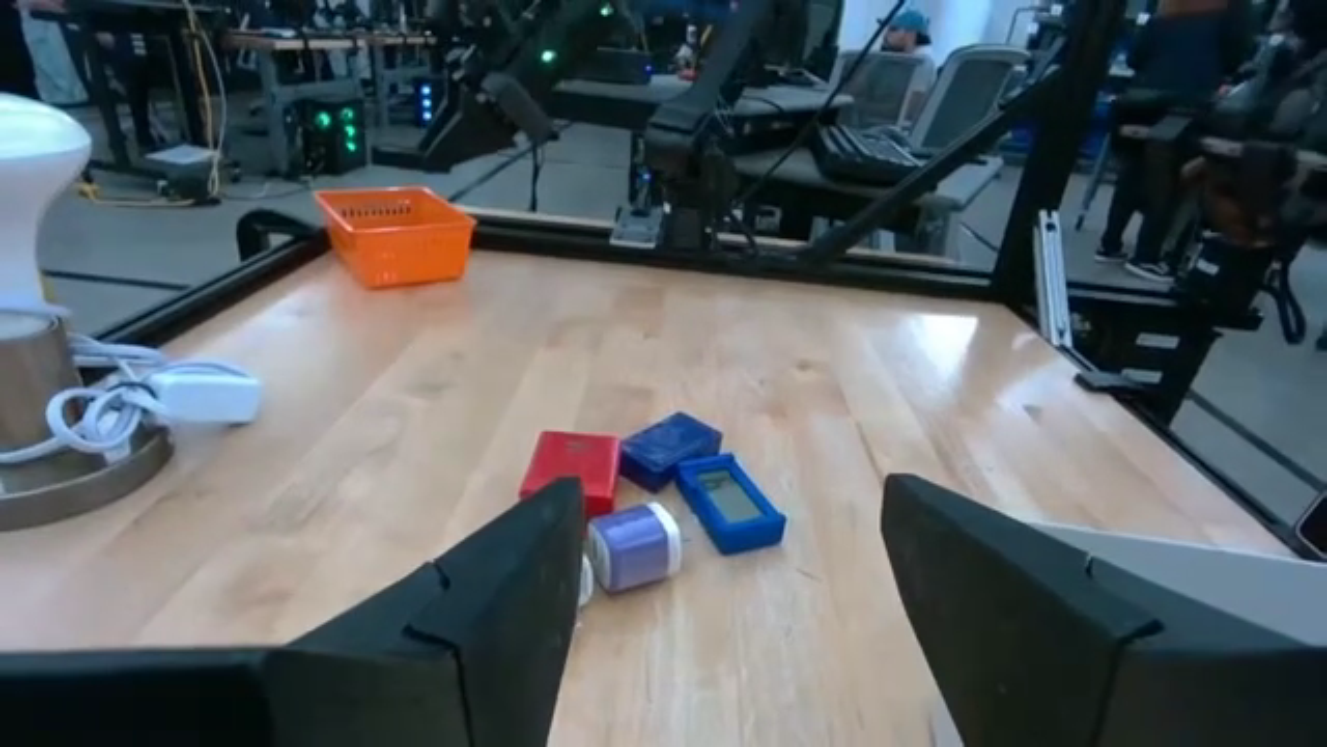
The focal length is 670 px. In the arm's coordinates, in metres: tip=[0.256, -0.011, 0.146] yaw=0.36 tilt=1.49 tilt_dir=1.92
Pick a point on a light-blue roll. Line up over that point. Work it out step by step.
Light-blue roll: at (631, 544)
Where the gripper would land: below the picture
Error right in the picture ≈ -0.014 m
Error up in the picture ≈ 0.151 m
Picture right, in the arm's axes = (cos(yaw), sin(yaw)) = (cos(0.36), sin(0.36)) = (0.936, 0.352)
Picture up, in the arm's axes = (-sin(yaw), cos(yaw)) = (-0.352, 0.936)
Move = error right × picture right + error up × picture up = -0.014 × (0.936, 0.352) + 0.151 × (-0.352, 0.936) = (-0.066, 0.136) m
Target = tip + move = (0.256, -0.011) + (-0.066, 0.136) = (0.190, 0.125) m
Length of the move = √((-0.066)² + 0.136²) = 0.151 m
Lined up before moving (within 0.02 m)? 0.151 ≥ 0.02, so no
